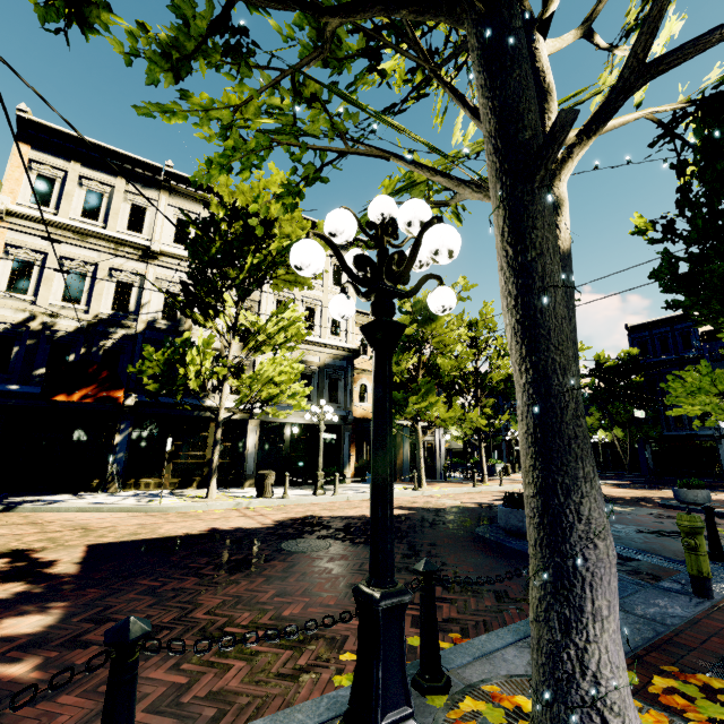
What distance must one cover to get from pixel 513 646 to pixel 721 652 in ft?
6.24

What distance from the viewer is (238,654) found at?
3326 mm

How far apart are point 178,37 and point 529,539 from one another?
4.81 metres

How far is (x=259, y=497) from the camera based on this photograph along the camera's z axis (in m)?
12.6

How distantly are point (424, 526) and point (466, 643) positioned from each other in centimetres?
610

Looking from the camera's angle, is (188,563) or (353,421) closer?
(188,563)

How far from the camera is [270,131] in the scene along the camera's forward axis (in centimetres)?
370

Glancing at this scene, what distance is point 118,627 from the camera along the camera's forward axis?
174 cm

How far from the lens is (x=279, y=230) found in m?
12.6

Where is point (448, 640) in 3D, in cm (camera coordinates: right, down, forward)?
(87, 279, 362)

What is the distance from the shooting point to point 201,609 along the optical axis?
424 centimetres

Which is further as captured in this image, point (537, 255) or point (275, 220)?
point (275, 220)

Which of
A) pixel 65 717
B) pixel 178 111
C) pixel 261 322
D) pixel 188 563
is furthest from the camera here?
pixel 261 322

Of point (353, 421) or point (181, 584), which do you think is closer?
point (181, 584)

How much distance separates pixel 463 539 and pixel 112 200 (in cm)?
1857

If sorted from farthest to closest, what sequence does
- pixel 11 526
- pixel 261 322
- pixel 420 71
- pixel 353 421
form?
pixel 353 421, pixel 261 322, pixel 11 526, pixel 420 71

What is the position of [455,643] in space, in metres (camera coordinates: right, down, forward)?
(0.93, 2.79, 3.59)

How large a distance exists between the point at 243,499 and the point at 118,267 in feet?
36.5

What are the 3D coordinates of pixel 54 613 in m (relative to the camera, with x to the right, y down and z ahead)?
(-3.46, 2.83, 4.07)

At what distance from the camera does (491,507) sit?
12.6 m

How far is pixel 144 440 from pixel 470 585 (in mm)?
15238

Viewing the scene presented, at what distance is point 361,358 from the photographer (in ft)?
69.8

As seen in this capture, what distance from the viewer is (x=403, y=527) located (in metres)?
8.95
